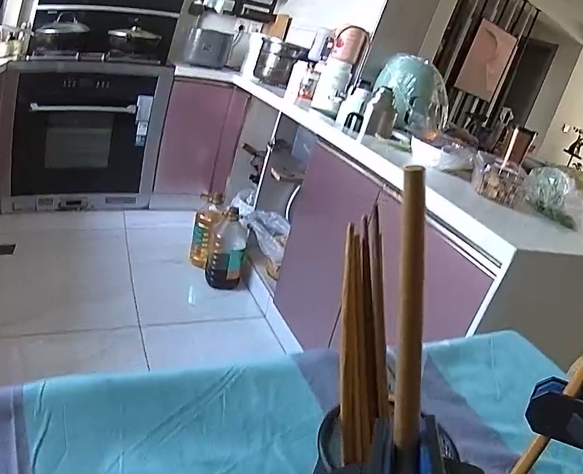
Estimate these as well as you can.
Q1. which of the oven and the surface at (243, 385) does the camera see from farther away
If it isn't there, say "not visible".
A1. I'd go with the oven.

